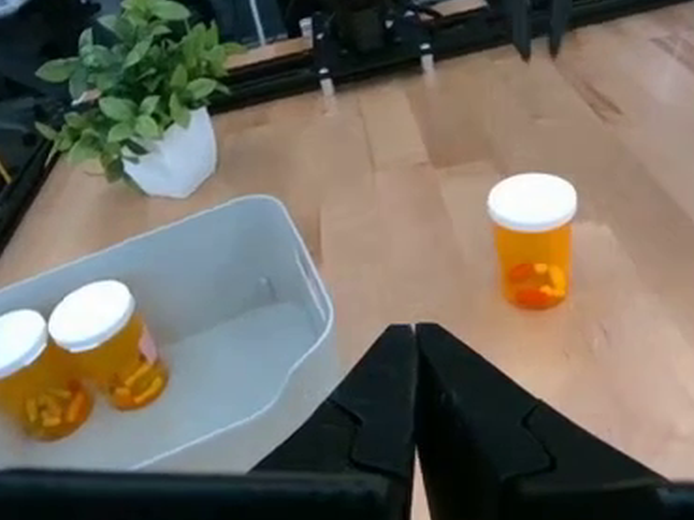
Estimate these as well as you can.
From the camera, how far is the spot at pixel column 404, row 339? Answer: 0.098 m
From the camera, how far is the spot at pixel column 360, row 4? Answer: 0.606 m
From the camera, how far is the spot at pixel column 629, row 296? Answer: 0.339 m
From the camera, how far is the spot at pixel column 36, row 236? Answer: 0.527 m
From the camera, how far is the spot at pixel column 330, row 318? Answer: 0.260 m
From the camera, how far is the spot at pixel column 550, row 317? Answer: 0.340 m
